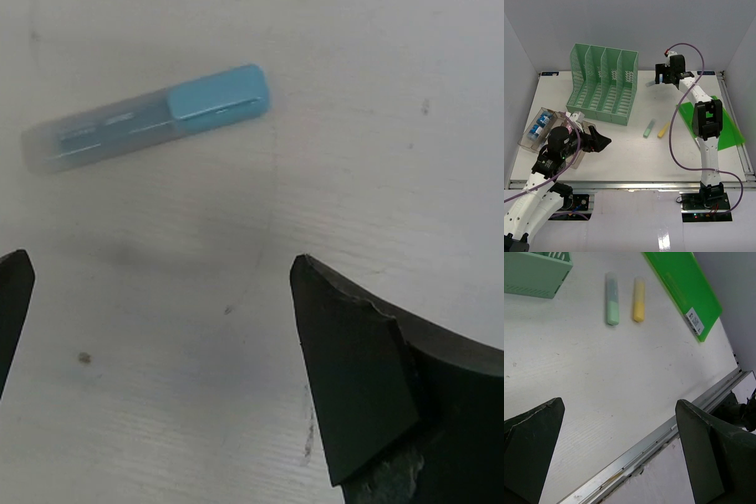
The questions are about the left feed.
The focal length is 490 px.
Judging by the image, how wide do you think the blue-capped highlighter @ (149, 118) is? Tell me briefly. Maybe 2.5 cm.
real length of the blue-capped highlighter @ (149, 118)? Tell me briefly. About 12.3 cm, I think.
